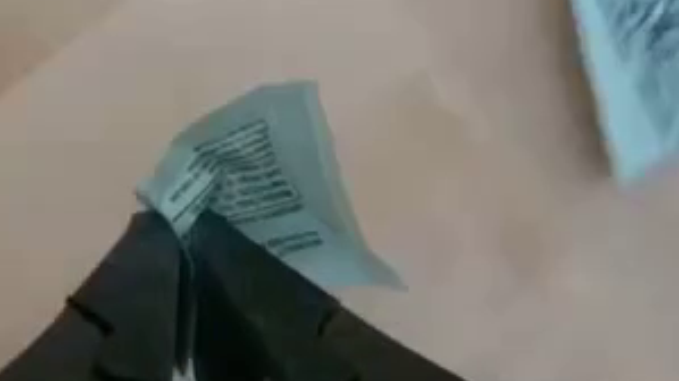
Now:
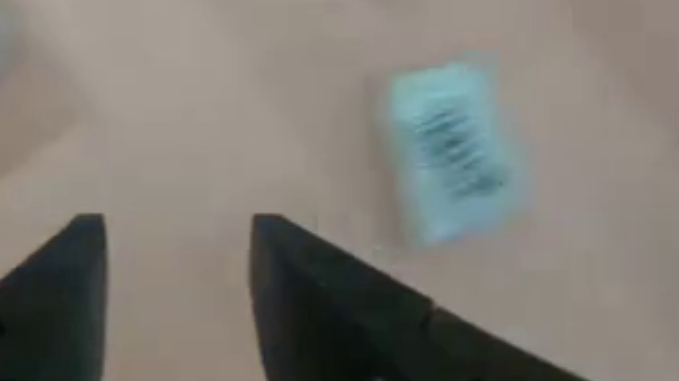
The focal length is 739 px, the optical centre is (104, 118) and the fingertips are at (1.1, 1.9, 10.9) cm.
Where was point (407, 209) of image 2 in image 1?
[603, 122]
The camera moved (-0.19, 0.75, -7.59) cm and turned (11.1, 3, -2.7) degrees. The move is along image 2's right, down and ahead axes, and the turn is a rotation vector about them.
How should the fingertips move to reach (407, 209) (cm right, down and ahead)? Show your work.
Match in image 1: (603, 122)
Lens distortion: small
With the camera's turn undone = (603, 122) rotated by (-11.1, -3, 2.7) degrees = (555, 287)
Parallax in x = 555 - 407 = 148 px
Pixels from centre = 555 - 104 = 451 px
Depth = (focal length * move right - pixels from centre * move ahead) / parallax = (739 * (-0.19) - 451 * (-7.59)) / 148 = (-140.41 - (-3423.09)) / 148 = 3282.68 / 148 = 22.2 cm
Right of the camera = (x - centre x) * depth / focal length = (407 - 104) * 22.2 / 739 = 9.1 cm
Down from the camera = (y - centre y) * depth / focal length = (209 - 118) * 22.2 / 739 = 2.7 cm
From the fingertips = (right, down, depth) - fingertips = (9.1, 2.7, 22.2) - (1.1, 1.9, 10.9) = (8.0, 0.8, 11.3) cm
Would the fingertips close on that exact spot? no
